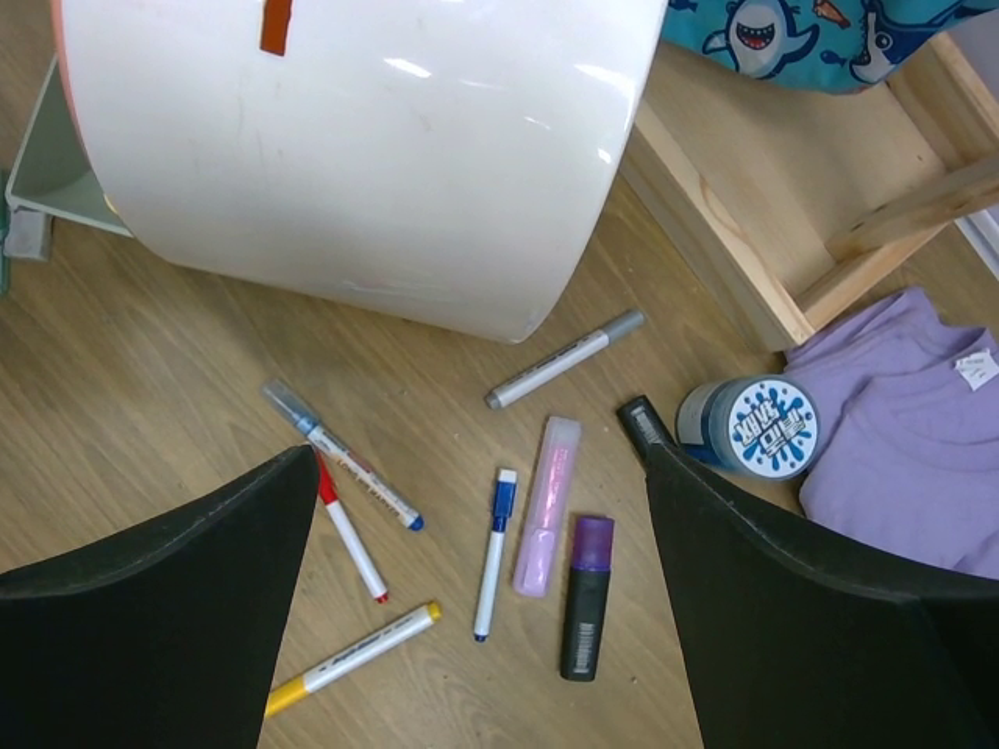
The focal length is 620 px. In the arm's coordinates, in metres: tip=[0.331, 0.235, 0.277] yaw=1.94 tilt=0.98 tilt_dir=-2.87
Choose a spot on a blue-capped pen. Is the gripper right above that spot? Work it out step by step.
Blue-capped pen: at (504, 495)
Going straight down, the gripper lands at: (436, 449)
Offset right in the image ~ 0.044 m
Offset up in the image ~ -0.030 m
Image right, in the arm's axes = (cos(yaw), sin(yaw)) = (cos(1.94), sin(1.94)) = (-0.361, 0.933)
Image up, in the arm's axes = (-sin(yaw), cos(yaw)) = (-0.933, -0.361)
Move = offset right * image right + offset up * image up = 0.044 * (-0.361, 0.933) + (-0.030) * (-0.933, -0.361) = (0.012, 0.052) m
Goal = tip + move = (0.331, 0.235) + (0.012, 0.052) = (0.343, 0.287) m
Length of the move = sqrt(0.012**2 + 0.052**2) = 0.053 m
Lined up (within 0.02 m)? 0.053 >= 0.02, so no
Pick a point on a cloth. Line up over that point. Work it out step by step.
Cloth: at (828, 46)
Going straight down, the gripper lands at: (436, 449)
Offset right in the image ~ 0.222 m
Offset up in the image ~ 0.234 m
Image right, in the arm's axes = (cos(yaw), sin(yaw)) = (cos(1.94), sin(1.94)) = (-0.361, 0.933)
Image up, in the arm's axes = (-sin(yaw), cos(yaw)) = (-0.933, -0.361)
Move = offset right * image right + offset up * image up = 0.222 * (-0.361, 0.933) + 0.234 * (-0.933, -0.361) = (-0.298, 0.123) m
Goal = tip + move = (0.331, 0.235) + (-0.298, 0.123) = (0.033, 0.358) m
Length of the move = sqrt((-0.298)**2 + 0.123**2) = 0.322 m
Already lined up (within 0.02 m)? 0.322 >= 0.02, so no
